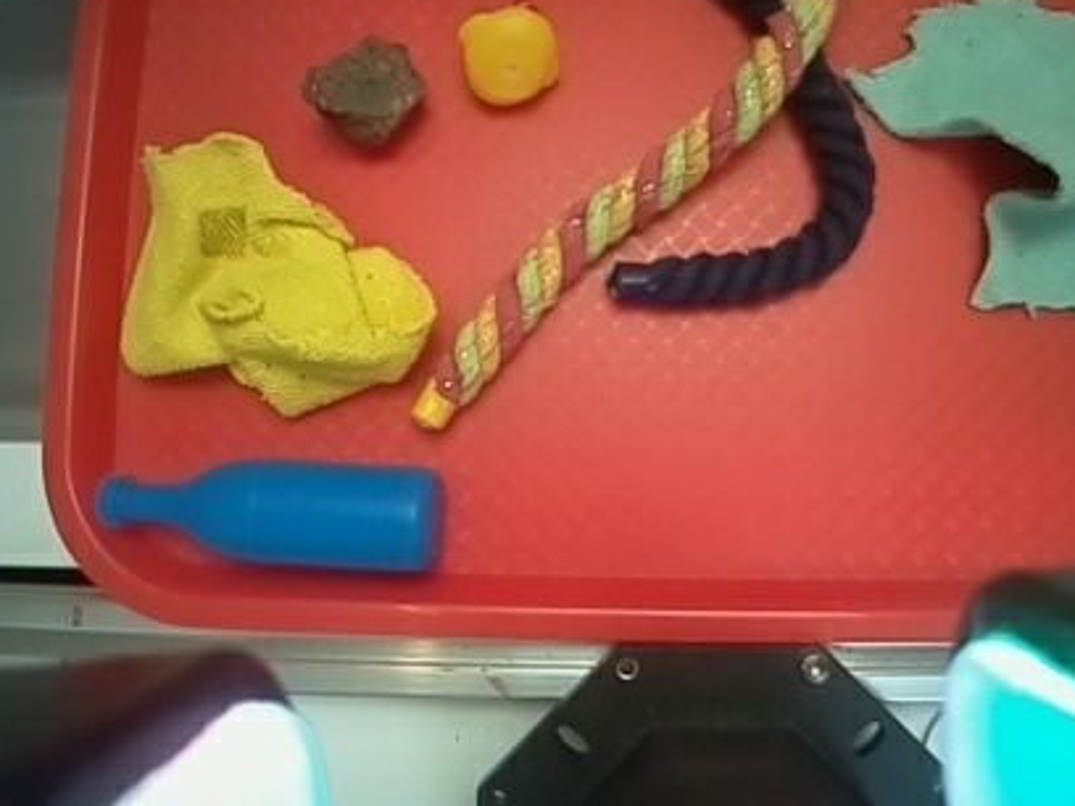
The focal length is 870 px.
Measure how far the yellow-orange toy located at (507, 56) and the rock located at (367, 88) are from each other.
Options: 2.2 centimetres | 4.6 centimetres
4.6 centimetres
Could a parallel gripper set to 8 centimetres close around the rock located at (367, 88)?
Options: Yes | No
Yes
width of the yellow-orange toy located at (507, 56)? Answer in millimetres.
31 millimetres
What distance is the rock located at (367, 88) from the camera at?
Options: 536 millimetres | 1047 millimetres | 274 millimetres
274 millimetres
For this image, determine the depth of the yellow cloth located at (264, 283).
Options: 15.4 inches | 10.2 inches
10.2 inches
